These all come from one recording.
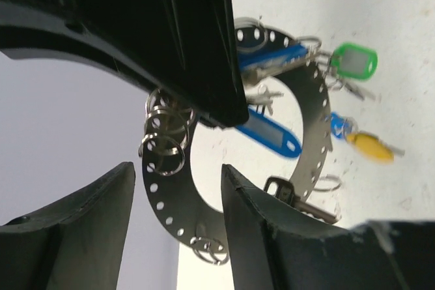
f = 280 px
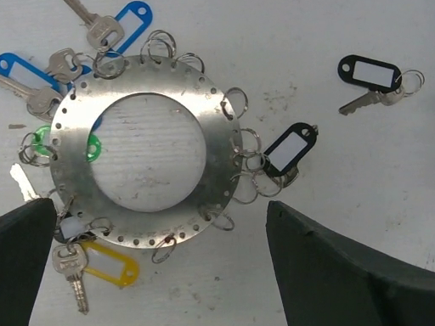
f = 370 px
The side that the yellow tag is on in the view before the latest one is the right.
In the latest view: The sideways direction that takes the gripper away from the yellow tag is right.
